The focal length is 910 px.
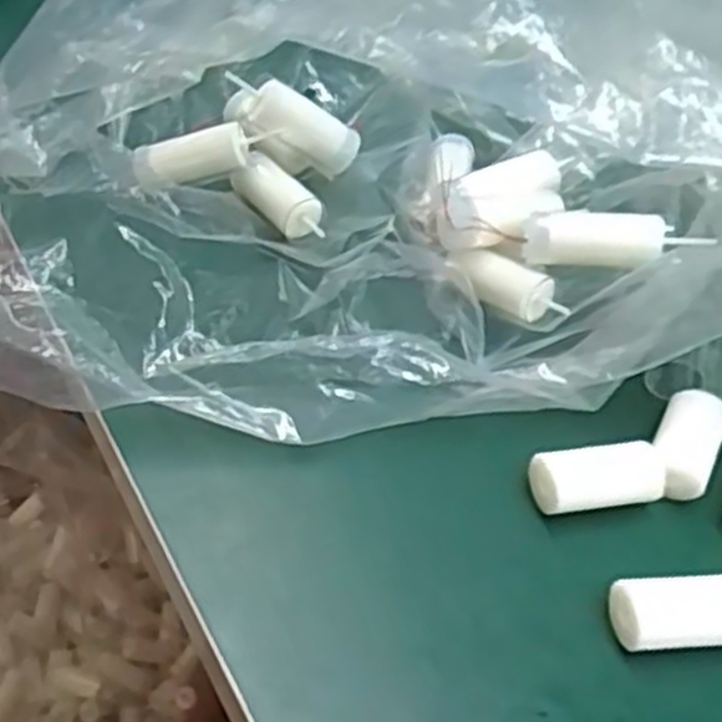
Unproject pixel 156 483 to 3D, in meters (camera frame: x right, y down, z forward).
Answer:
(-0.070, 0.042, 0.301)

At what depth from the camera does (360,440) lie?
32.7 centimetres

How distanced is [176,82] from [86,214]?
0.090 meters

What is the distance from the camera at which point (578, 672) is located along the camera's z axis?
28.4cm

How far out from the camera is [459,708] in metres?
0.268

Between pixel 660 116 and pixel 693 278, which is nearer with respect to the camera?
pixel 660 116

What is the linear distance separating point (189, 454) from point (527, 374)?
12.9 cm

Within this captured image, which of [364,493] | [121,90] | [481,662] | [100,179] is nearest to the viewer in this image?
[481,662]

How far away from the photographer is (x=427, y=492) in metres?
0.317

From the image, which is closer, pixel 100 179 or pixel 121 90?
pixel 100 179

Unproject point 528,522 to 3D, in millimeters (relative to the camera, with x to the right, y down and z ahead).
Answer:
(56, 55, 318)

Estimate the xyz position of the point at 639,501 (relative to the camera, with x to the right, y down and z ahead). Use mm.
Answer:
(94, 48, 324)

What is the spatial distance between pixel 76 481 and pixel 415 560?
1.591 ft

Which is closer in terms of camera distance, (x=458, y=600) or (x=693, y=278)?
(x=458, y=600)

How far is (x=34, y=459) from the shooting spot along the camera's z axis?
0.696 metres

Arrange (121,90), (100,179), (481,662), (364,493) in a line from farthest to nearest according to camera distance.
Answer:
(121,90), (100,179), (364,493), (481,662)

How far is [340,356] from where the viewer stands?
316 millimetres

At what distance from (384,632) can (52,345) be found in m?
0.144

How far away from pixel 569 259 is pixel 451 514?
0.369 ft

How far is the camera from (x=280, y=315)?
34.2 centimetres

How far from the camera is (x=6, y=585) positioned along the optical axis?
2.630ft

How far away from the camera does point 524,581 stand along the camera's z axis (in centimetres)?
30.3

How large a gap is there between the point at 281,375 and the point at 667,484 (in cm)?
13.8
